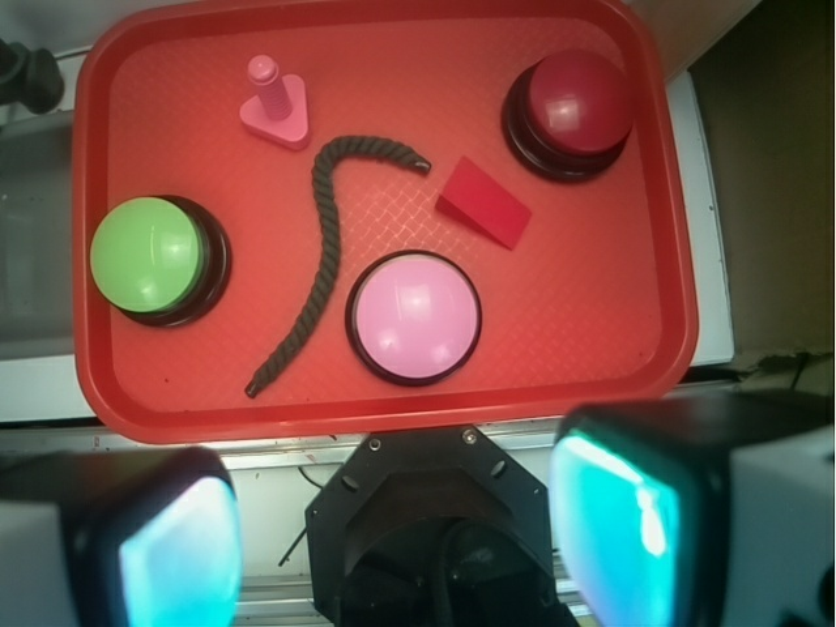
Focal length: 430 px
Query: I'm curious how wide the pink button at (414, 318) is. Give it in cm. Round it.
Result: About 8 centimetres.
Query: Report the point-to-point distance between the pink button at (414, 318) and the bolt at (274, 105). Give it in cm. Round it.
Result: About 16 centimetres.
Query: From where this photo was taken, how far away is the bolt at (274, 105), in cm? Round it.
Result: About 27 centimetres.
